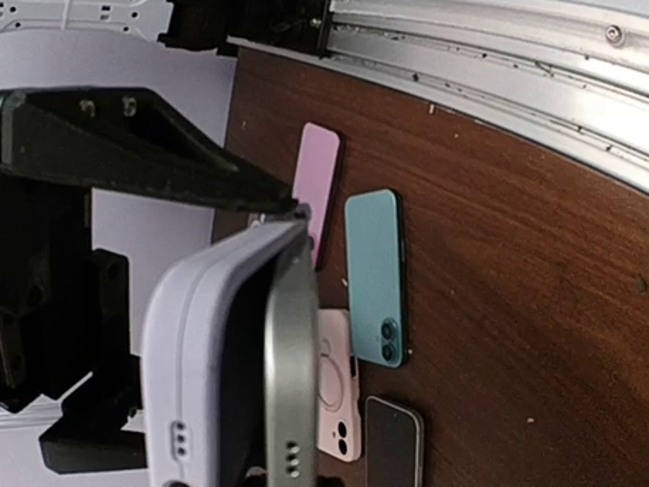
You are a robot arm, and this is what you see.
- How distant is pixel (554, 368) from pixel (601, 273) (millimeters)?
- 65 mm
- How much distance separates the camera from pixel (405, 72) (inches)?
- 14.3 in
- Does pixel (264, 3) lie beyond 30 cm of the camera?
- yes
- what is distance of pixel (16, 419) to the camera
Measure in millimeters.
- 775 mm
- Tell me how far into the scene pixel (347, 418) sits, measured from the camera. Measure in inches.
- 16.9 in
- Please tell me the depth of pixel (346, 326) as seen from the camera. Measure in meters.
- 0.435 m
